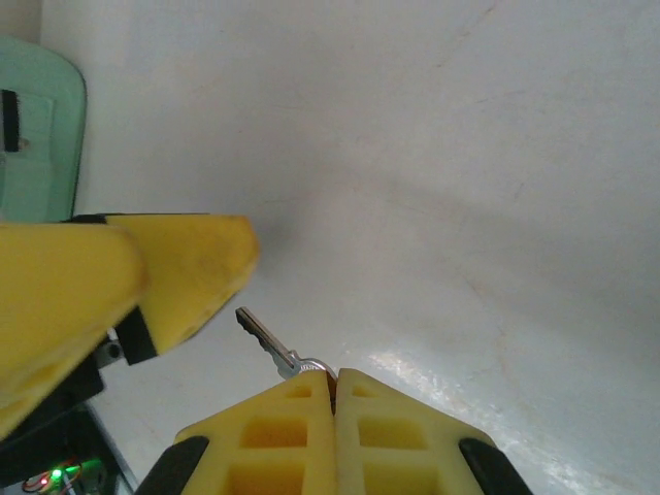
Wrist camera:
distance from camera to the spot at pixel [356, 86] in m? It's roughly 0.168 m from the lens.
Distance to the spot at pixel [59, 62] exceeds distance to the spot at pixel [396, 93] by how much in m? Approximately 0.217 m.
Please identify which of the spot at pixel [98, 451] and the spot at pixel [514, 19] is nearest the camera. The spot at pixel [514, 19] is closer to the camera.
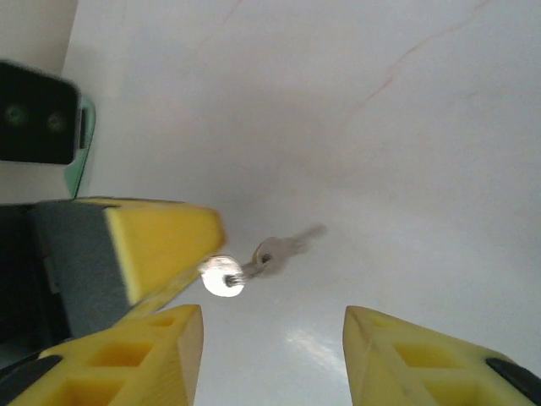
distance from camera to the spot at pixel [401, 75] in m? It's roughly 0.178 m from the lens.
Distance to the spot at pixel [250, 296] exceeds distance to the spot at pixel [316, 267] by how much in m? Approximately 0.030 m.
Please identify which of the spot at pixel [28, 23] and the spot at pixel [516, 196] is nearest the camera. The spot at pixel [516, 196] is closer to the camera.
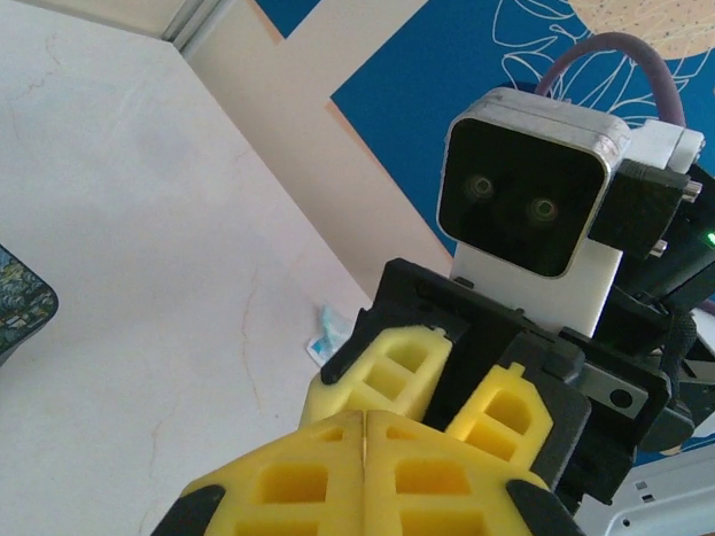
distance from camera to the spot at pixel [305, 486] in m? It's roughly 0.073 m from the lens.
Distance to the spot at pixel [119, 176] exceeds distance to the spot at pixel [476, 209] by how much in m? Approximately 0.299 m.
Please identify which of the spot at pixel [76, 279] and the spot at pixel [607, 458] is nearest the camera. The spot at pixel [607, 458] is closer to the camera.
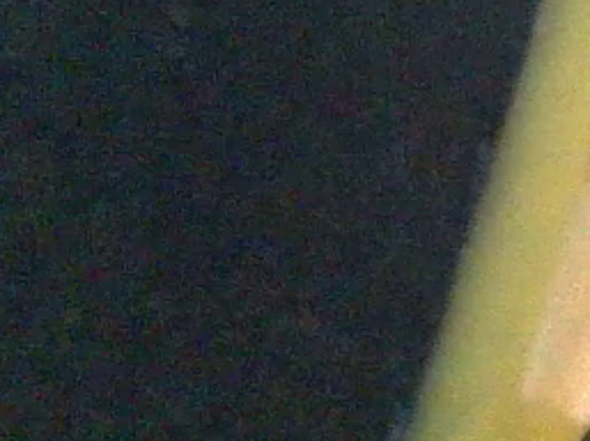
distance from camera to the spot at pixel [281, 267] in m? It's roughly 0.033 m from the lens.
